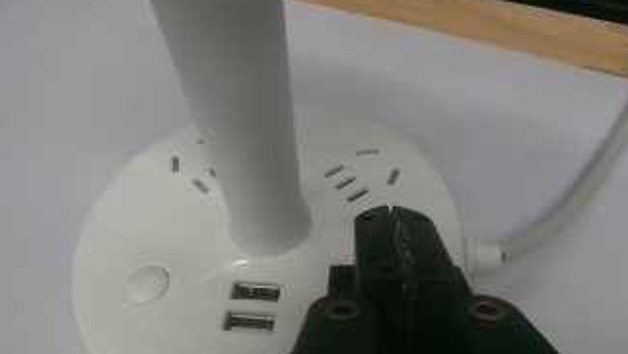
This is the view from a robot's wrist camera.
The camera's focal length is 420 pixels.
- I need to know which is nearer the camera, the straight stem or the round button.
- The straight stem.
- Let's figure out how wide the round button is.
- Approximately 0.012 m.
